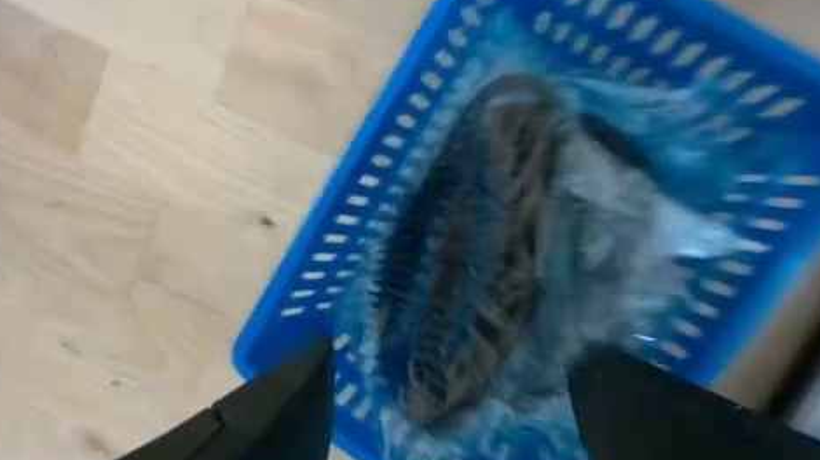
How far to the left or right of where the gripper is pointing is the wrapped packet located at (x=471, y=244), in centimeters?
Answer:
right: 1.3 cm
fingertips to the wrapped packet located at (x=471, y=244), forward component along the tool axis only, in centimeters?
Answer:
~7.9 cm
